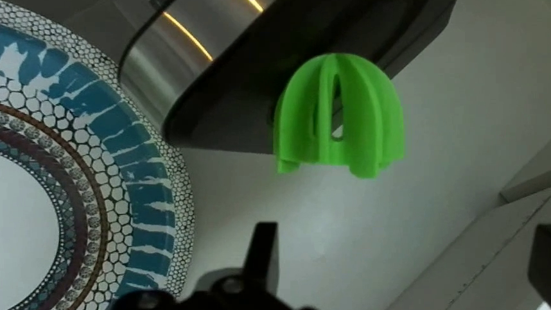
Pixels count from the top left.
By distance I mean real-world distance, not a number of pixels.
the point at (61, 49) / the point at (74, 109) distance ... 5.5 cm
nearest to cam (the point at (74, 109)|the point at (516, 24)) ... the point at (74, 109)
more remote of the point at (156, 202) and the point at (157, 304) ... the point at (156, 202)
depth to the point at (266, 3) ... 16.5 cm
depth of the point at (320, 235) ... 58.1 cm
the point at (61, 49) depth estimate ... 45.7 cm
direct distance the point at (320, 235)–the point at (266, 3) ... 44.7 cm
